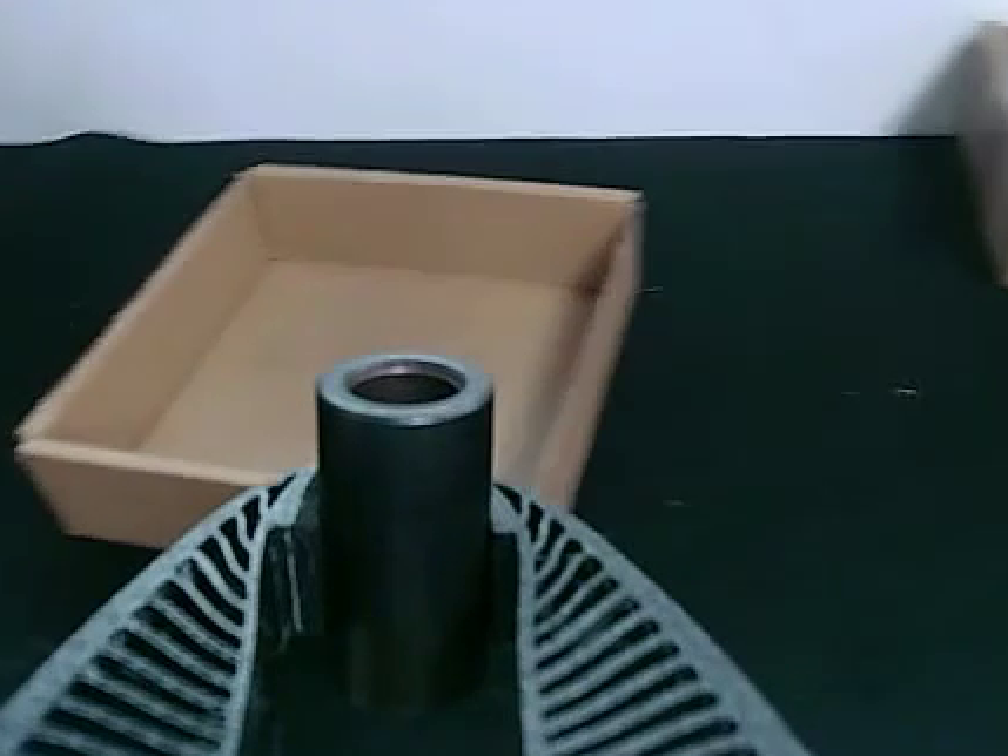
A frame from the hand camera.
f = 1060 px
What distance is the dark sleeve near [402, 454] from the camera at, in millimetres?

111 millimetres.

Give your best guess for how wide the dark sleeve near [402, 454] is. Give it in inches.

Somewhere near 0.8 inches.

